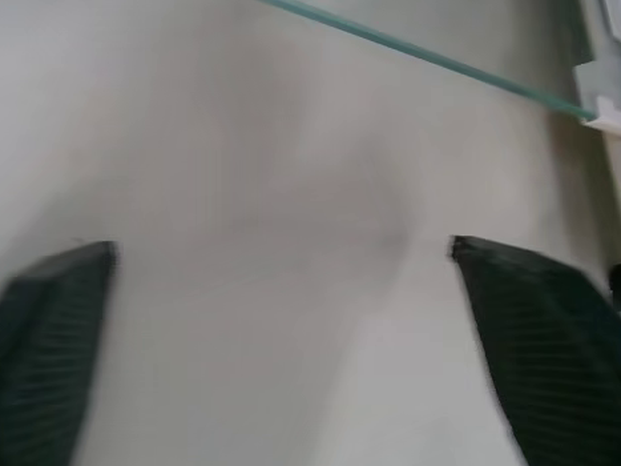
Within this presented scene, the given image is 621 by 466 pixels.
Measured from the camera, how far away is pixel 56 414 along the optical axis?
0.07 m

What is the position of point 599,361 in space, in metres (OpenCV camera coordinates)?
(0.034, 0.015, 0.065)

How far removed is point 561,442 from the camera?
71 millimetres

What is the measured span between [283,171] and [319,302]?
2.9 cm

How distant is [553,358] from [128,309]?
69mm

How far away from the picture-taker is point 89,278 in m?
0.08

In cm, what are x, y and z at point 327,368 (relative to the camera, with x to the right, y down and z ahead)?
(0.3, 2.8, 10.9)

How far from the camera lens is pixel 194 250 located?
0.10m

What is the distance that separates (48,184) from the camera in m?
0.09

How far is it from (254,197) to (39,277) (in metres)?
0.05

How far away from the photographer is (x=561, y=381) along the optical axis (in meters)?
0.07

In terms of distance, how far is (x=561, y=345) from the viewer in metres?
0.07

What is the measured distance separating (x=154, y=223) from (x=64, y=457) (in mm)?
45

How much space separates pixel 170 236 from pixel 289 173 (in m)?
0.03

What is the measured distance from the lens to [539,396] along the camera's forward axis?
0.247ft

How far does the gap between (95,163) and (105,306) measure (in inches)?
1.18

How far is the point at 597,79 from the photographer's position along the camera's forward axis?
154 millimetres

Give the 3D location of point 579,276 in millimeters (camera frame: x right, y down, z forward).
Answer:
(37, 6, 76)
